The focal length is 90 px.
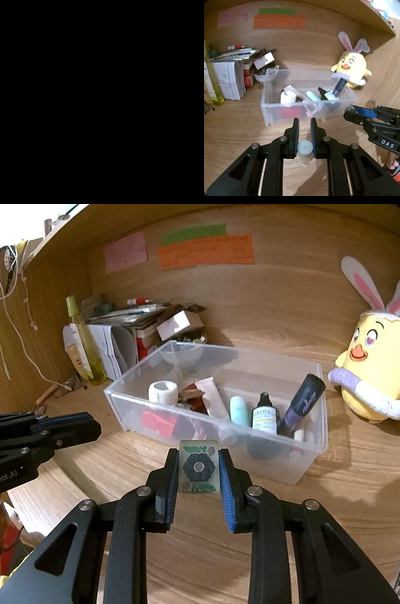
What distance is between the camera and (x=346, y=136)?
0.221 meters

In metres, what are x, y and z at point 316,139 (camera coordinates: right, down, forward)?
(0.014, 0.039, 0.079)

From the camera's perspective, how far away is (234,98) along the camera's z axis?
9.88 inches

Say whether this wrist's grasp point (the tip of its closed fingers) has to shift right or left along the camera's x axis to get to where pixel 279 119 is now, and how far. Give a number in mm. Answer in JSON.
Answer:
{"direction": "left", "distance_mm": 59}

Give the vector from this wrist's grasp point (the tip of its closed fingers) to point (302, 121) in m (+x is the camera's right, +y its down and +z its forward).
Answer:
(-0.003, 0.028, 0.114)

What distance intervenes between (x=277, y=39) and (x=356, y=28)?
0.409m

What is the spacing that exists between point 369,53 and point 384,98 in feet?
0.765

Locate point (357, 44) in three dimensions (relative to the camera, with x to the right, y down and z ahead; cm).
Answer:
(27.9, -27.2, 35.0)

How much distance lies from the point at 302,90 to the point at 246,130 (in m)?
0.239

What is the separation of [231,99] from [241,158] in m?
0.282

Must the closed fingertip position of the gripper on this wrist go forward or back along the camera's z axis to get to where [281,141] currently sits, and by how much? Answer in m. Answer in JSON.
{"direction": "back", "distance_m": 0.054}

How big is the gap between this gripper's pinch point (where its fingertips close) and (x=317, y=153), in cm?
6.7

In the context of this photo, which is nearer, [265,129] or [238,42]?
[265,129]

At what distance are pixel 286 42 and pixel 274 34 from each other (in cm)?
6.3

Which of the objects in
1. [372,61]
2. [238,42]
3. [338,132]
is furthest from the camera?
[372,61]

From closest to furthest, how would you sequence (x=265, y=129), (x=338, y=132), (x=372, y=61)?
1. (x=265, y=129)
2. (x=338, y=132)
3. (x=372, y=61)

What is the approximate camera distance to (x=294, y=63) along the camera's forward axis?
1.334 feet

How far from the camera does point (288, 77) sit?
1.035ft

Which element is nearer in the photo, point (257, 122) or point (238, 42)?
point (257, 122)

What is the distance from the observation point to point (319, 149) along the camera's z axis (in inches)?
2.74

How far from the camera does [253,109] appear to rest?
24.9 centimetres

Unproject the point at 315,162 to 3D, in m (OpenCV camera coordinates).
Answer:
(0.028, 0.139, 0.164)

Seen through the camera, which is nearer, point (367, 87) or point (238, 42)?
point (238, 42)

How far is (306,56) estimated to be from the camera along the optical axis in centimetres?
39.8

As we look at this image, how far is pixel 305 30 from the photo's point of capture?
31.1cm

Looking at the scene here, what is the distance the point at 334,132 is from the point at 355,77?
255 millimetres

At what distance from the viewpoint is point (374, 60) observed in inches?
12.38
